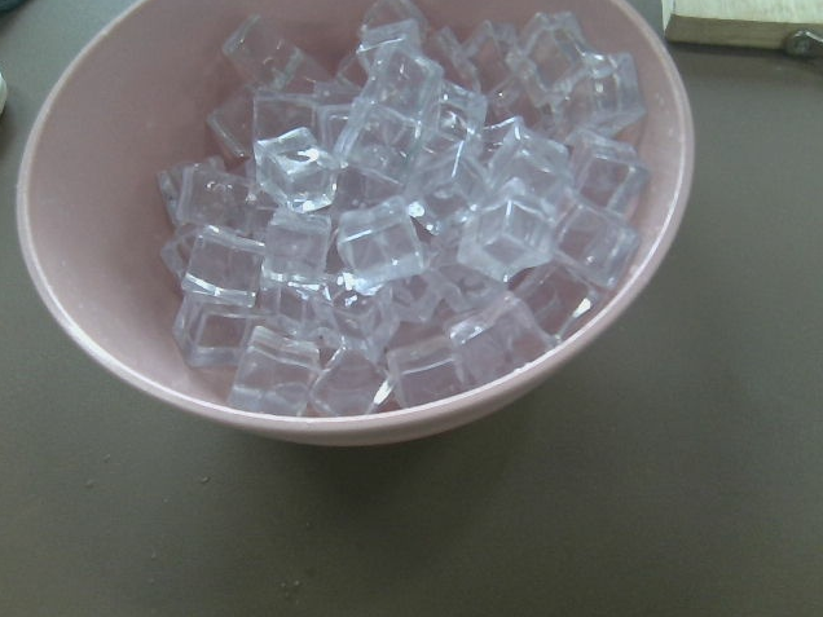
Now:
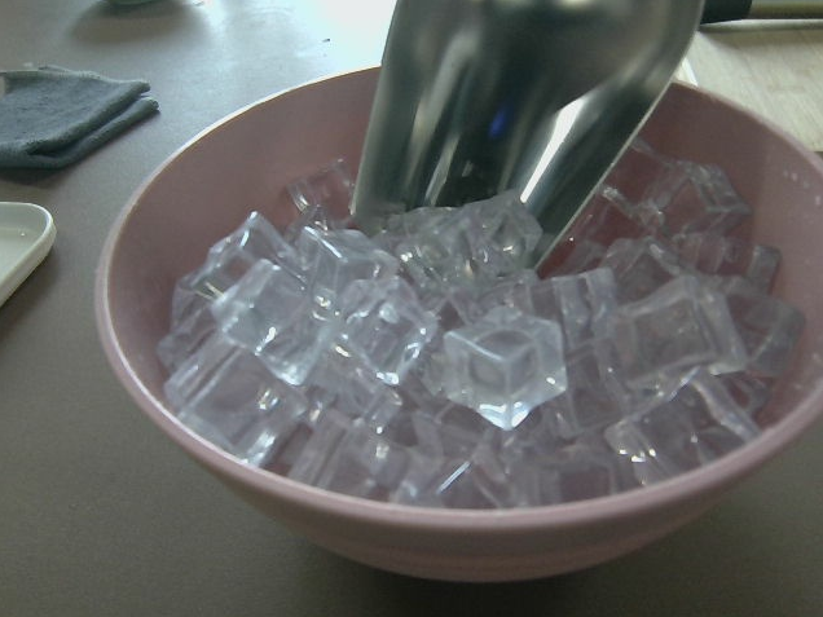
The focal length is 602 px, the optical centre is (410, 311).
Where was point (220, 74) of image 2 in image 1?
out of view
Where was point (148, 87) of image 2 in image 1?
out of view
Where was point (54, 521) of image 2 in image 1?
[37, 366]
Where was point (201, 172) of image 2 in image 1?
[120, 66]
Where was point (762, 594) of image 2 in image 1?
[593, 441]
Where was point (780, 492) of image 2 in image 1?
[632, 362]
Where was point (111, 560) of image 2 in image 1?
[85, 398]
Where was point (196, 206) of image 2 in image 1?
[118, 100]
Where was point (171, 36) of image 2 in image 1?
out of view
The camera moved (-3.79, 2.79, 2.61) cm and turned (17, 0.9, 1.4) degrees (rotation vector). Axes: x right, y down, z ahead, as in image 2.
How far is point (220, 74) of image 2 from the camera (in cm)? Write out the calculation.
Match in image 1: out of view, so can't triangulate
Depth ≈ 48.1 cm
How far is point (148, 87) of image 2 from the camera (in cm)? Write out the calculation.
Match in image 1: out of view, so can't triangulate
Depth ≈ 46.3 cm
